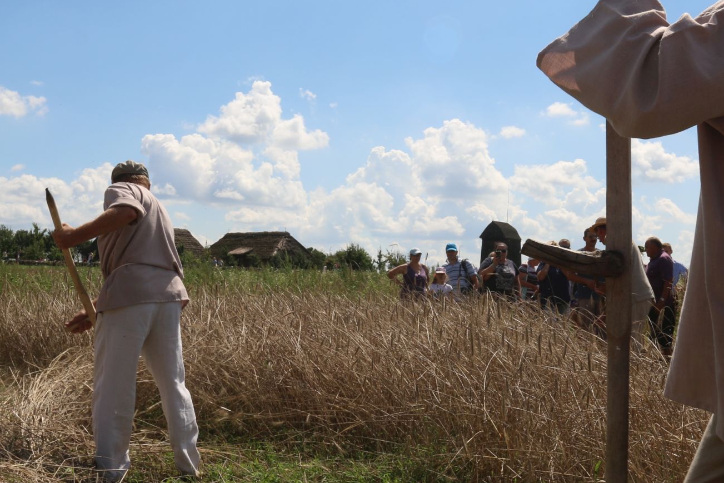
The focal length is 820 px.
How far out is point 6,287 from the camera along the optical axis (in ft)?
36.2

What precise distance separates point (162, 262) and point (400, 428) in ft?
5.54

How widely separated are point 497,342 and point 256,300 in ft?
13.6

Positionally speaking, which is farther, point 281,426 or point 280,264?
point 280,264

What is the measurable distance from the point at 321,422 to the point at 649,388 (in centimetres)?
232

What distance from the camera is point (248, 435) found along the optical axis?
18.4 ft

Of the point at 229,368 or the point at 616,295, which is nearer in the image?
the point at 616,295

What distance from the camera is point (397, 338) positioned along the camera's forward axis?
222 inches

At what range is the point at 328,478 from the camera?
4.51 m

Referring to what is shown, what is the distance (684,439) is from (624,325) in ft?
5.20

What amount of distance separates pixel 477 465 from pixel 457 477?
0.19 m

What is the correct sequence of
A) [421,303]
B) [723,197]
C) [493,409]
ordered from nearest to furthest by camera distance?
[723,197]
[493,409]
[421,303]

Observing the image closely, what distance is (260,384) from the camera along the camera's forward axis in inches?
236

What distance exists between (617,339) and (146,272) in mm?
3158

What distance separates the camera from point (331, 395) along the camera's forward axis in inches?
215

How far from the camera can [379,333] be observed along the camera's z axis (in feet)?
19.2

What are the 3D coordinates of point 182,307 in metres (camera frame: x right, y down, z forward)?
(-1.00, 0.36, 4.68)

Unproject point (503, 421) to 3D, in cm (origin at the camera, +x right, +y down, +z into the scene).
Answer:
(67, 84, 388)

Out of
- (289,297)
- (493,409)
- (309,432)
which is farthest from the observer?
(289,297)

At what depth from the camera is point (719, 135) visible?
5.03ft

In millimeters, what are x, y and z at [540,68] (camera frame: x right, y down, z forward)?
(371, -359, 1661)

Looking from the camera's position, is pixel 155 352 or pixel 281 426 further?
pixel 281 426

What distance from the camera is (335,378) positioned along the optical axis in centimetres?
561
